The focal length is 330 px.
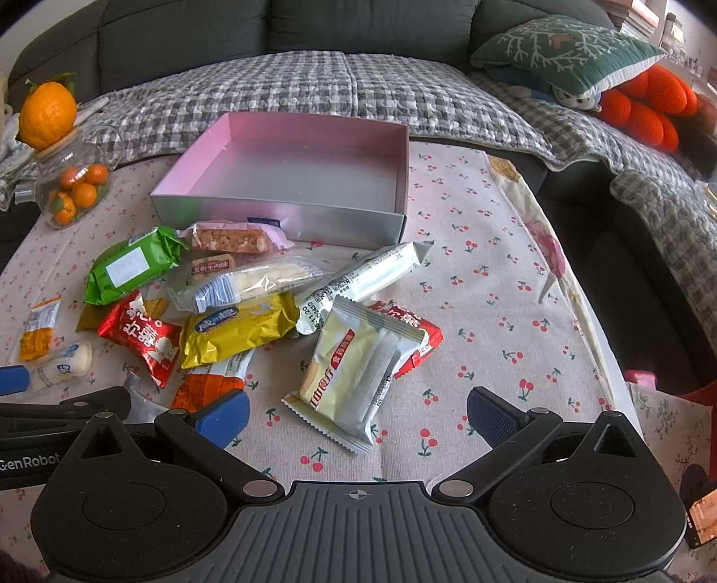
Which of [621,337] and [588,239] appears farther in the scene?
[588,239]

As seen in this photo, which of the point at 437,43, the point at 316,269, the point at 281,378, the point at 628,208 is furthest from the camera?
the point at 437,43

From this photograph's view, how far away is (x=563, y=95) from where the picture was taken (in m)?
0.52

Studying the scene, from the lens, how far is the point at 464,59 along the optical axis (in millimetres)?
699

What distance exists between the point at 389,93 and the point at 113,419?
1.714 ft

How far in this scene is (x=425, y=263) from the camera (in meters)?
0.29

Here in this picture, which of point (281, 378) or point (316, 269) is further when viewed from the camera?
point (316, 269)

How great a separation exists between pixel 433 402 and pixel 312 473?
90 millimetres

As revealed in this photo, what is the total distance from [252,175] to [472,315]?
29.2 cm

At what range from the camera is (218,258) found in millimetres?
260

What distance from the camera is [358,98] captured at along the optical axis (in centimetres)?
42.3

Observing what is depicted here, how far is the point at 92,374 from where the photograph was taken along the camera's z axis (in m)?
0.21

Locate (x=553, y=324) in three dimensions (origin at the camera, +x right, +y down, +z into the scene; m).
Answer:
(0.167, 0.012, 0.255)

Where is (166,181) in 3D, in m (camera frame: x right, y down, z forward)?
(-0.201, -0.134, 0.289)

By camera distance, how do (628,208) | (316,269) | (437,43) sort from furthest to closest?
1. (437,43)
2. (628,208)
3. (316,269)

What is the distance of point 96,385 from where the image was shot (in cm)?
20.5

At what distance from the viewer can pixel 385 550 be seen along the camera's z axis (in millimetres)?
42

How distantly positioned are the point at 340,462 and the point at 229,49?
986 millimetres

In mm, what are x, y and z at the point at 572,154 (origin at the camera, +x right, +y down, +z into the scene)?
(354, -257, 430)

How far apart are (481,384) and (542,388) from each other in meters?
0.05

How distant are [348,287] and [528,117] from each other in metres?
0.59

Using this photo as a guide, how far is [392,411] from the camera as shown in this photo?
208 millimetres

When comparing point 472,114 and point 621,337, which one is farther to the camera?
point 472,114
